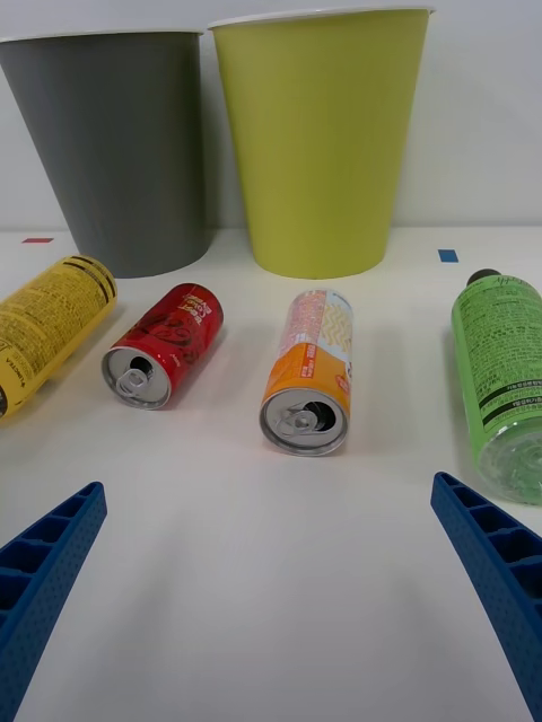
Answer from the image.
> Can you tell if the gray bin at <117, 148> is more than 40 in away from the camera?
No.
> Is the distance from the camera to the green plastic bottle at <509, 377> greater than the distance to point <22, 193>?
No.
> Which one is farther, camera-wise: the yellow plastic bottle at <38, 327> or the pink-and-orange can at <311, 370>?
The yellow plastic bottle.
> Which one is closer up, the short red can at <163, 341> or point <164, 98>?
The short red can at <163, 341>.
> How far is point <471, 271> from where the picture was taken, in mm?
~471 mm.
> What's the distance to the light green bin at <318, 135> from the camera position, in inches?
~15.1 in.
